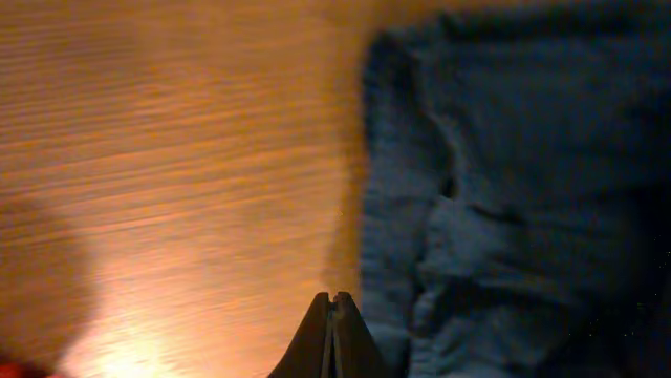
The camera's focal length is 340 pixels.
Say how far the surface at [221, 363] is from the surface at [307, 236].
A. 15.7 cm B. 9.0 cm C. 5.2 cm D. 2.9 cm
B.
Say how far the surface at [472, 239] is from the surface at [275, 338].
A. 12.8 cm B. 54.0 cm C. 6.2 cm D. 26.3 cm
A.
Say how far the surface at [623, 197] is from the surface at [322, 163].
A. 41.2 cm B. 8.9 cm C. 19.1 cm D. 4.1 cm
C.
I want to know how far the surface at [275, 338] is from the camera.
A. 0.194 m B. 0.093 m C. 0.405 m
A.
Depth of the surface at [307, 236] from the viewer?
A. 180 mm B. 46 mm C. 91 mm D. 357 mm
A.
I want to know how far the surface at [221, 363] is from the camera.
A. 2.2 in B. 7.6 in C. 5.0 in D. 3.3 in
B.
